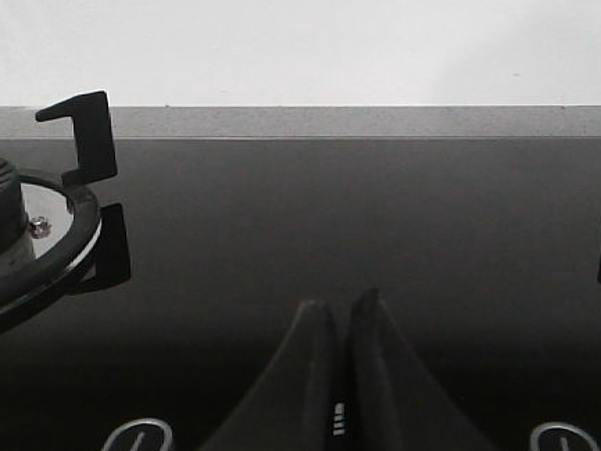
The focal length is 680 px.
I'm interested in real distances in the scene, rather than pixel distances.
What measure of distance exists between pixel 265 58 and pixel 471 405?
1.237 ft

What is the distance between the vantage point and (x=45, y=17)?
551 mm

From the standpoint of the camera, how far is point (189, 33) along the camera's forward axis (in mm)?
547

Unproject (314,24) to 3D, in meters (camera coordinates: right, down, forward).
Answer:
(0.011, -0.160, 0.534)

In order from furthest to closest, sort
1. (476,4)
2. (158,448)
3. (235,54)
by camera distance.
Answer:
(235,54), (476,4), (158,448)

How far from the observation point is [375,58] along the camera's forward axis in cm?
54.2

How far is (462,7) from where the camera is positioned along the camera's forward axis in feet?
1.695

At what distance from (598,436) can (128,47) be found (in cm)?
45.9

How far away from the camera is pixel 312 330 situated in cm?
10.0

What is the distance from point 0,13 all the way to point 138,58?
4.41 inches

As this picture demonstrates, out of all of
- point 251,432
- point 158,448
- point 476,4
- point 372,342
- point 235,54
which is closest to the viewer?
point 251,432

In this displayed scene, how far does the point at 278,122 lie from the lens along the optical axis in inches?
20.89

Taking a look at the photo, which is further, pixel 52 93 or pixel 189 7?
pixel 52 93

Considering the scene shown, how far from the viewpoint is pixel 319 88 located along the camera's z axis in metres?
0.558

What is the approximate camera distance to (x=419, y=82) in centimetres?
54.8

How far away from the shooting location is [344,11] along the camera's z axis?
52.7cm

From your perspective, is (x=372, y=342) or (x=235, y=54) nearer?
(x=372, y=342)

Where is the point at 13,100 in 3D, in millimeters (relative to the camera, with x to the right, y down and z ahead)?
(-241, -106, 588)

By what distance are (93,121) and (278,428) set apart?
0.335m

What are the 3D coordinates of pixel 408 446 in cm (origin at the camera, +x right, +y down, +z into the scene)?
(1.1, 2.3, 7.4)

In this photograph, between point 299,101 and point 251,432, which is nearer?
point 251,432

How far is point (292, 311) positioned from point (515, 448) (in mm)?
113

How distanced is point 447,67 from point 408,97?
0.132 ft
